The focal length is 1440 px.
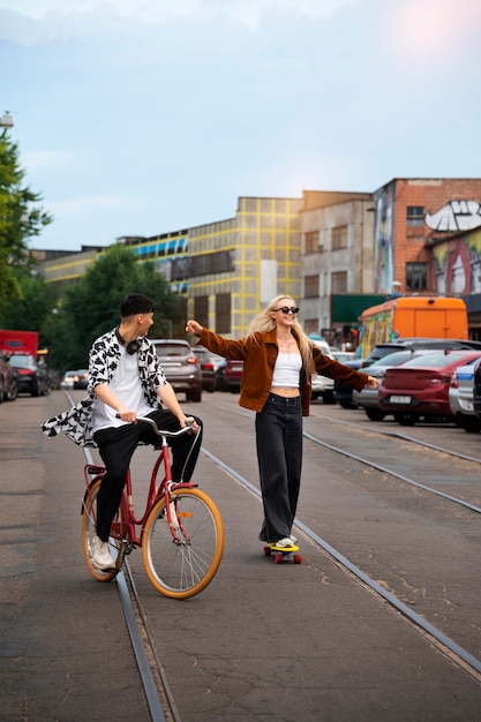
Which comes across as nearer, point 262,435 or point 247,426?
point 262,435

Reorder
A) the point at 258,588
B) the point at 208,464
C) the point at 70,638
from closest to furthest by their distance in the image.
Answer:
1. the point at 70,638
2. the point at 258,588
3. the point at 208,464

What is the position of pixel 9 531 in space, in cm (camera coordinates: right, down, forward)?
(-176, 130, 1105)

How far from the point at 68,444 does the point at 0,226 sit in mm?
26904

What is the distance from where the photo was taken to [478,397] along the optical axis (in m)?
23.5

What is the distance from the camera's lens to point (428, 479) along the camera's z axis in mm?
15922

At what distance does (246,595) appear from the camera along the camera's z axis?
8078mm

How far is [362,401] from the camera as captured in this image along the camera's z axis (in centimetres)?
2977

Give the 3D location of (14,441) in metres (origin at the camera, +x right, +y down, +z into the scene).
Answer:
(-3.57, 1.27, 22.83)

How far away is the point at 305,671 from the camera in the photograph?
6.11m

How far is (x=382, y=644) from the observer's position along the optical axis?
6.70 meters

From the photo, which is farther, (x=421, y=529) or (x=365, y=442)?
(x=365, y=442)

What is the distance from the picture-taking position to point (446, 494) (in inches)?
559

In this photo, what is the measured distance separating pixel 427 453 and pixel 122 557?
12.0 m

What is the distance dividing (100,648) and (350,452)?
1342 centimetres

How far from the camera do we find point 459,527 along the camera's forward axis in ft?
37.8

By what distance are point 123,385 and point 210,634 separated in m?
1.84

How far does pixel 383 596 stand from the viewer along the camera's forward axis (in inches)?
316

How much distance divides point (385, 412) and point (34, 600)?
22.0m

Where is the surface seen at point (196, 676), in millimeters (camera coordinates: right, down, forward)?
(-183, 1319, 6039)

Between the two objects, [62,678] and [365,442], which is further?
[365,442]

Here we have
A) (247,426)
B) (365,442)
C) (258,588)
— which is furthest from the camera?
(247,426)

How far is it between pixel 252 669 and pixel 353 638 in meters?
0.84
